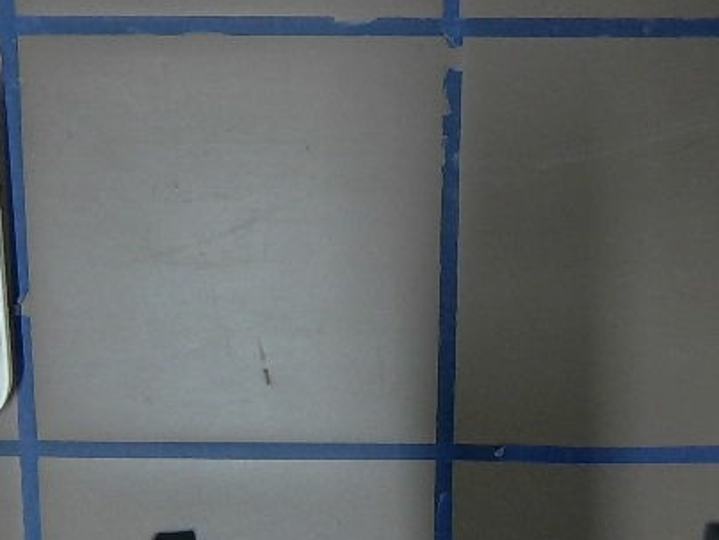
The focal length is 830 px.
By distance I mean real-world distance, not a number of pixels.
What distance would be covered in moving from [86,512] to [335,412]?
15.9 centimetres

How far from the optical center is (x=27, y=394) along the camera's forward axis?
0.482 m

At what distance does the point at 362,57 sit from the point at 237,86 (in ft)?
0.228

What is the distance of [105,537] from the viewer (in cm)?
49.5

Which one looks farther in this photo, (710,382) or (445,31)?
(710,382)

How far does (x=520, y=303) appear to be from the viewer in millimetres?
463

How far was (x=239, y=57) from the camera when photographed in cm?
44.5

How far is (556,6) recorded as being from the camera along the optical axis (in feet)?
1.426

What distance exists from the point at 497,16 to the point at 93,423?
32.2cm

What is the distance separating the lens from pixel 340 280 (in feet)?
1.524

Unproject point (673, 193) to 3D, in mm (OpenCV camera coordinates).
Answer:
(173, -42, 450)

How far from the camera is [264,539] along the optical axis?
49.2cm

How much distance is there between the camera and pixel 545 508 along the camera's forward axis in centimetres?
48.3

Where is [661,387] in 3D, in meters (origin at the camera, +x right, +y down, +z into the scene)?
(0.172, 0.067, 0.469)

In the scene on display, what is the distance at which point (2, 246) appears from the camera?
46.4 centimetres

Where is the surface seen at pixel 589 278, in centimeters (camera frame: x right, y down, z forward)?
(12.9, 0.5, 45.9)

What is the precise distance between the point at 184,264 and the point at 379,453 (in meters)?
0.156

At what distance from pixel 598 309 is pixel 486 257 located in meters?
0.070

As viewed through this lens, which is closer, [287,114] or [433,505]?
[287,114]

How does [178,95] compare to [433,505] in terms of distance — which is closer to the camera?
[178,95]

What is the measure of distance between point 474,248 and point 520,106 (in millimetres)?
82
